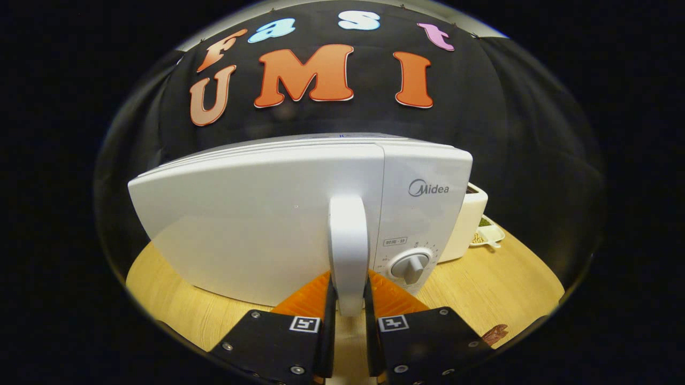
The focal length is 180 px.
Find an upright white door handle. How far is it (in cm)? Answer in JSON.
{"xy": [348, 251], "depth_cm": 9.1}
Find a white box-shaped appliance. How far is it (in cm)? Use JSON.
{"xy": [466, 224], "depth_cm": 23.9}
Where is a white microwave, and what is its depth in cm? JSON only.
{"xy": [257, 214], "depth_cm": 11.1}
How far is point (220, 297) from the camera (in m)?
0.19
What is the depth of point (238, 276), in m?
0.15
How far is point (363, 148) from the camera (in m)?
0.10
